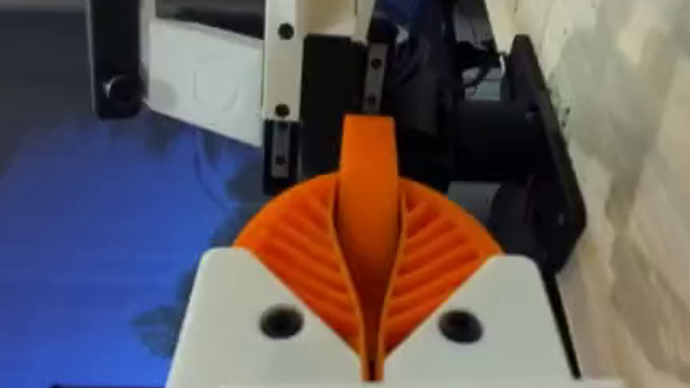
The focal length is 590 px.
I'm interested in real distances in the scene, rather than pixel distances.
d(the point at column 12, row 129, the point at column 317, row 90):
210.8 cm
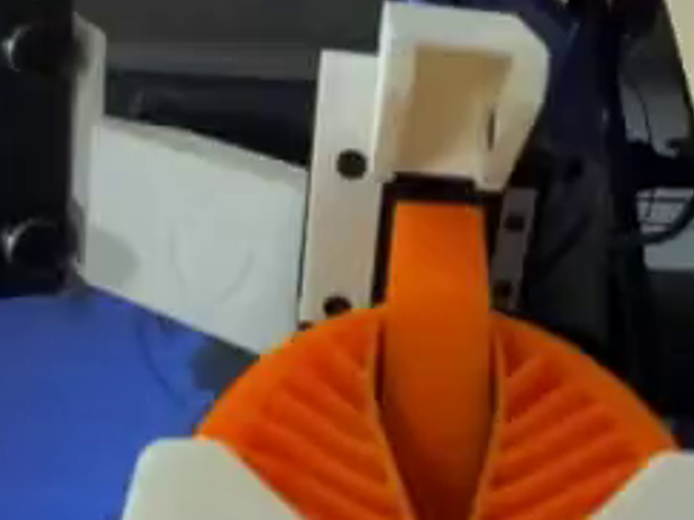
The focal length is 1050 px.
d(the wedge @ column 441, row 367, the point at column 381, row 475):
2.6 cm
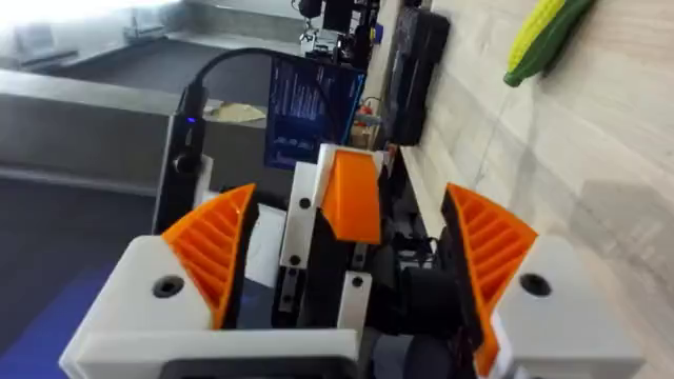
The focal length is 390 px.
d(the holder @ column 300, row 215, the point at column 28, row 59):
332.2 cm
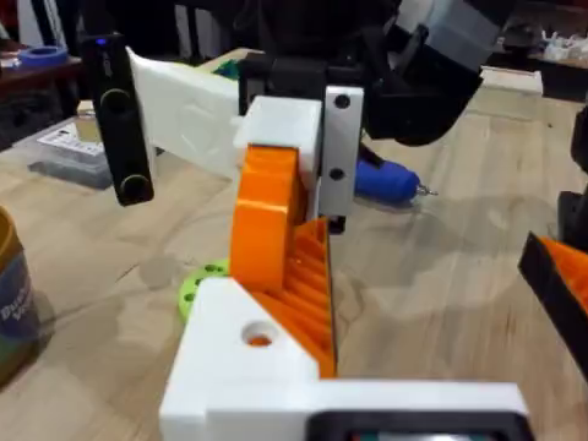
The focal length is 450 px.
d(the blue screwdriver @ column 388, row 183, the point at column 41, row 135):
42.3 cm
